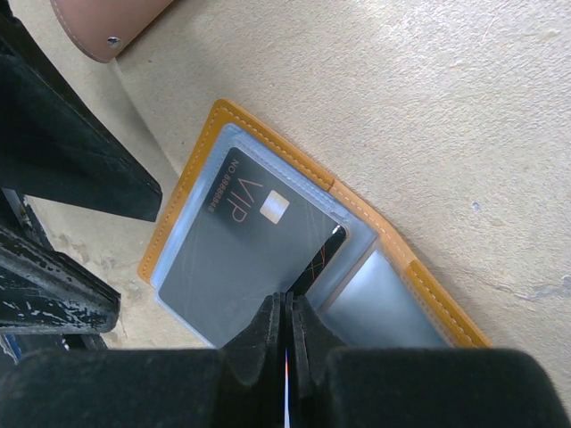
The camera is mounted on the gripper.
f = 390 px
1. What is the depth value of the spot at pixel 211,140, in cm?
approx. 16.1 cm
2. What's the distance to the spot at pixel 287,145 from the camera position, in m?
approx. 0.149 m
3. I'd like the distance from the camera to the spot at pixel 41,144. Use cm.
approx. 13.8 cm
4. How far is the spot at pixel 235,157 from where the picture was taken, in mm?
approx. 151 mm
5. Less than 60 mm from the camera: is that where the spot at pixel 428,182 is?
no
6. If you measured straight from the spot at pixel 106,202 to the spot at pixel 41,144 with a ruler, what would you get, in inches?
approx. 1.2 in
